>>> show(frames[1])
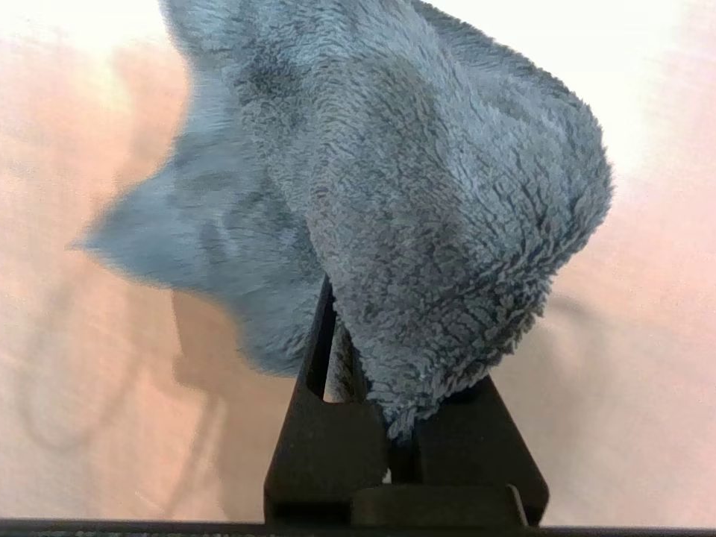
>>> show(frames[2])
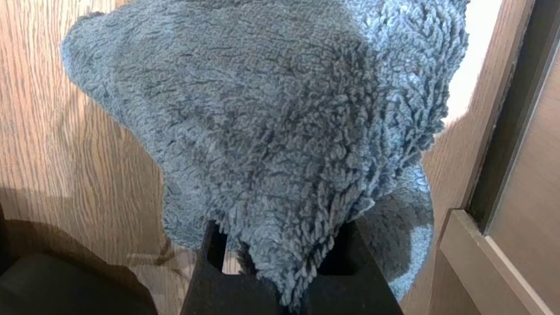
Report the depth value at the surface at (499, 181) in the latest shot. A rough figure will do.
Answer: About 0.46 meters
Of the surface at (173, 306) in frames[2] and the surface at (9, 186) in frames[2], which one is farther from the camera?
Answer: The surface at (173, 306) in frames[2]
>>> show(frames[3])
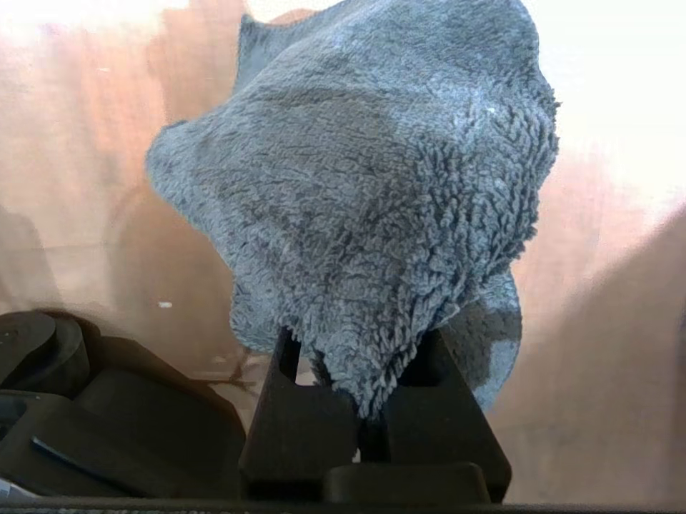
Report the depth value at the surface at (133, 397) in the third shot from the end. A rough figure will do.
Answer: About 0.21 meters
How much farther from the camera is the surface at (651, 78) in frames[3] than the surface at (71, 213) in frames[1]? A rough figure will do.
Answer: 0.26 meters
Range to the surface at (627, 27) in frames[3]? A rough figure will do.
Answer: About 0.41 meters
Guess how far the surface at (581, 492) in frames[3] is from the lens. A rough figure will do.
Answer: About 0.67 meters
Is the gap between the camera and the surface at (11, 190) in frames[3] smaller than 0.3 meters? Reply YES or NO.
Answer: NO
